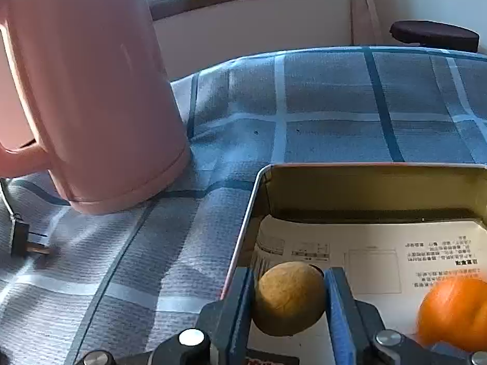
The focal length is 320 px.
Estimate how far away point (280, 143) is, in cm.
28.6
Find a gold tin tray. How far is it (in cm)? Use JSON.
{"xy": [376, 171], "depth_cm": 18.4}
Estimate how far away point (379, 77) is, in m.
0.323
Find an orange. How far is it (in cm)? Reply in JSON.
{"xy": [465, 316], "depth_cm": 10.3}
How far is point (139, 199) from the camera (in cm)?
24.7
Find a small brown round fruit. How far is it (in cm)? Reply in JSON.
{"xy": [289, 298], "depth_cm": 10.0}
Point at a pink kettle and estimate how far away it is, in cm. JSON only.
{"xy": [75, 69], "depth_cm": 18.2}
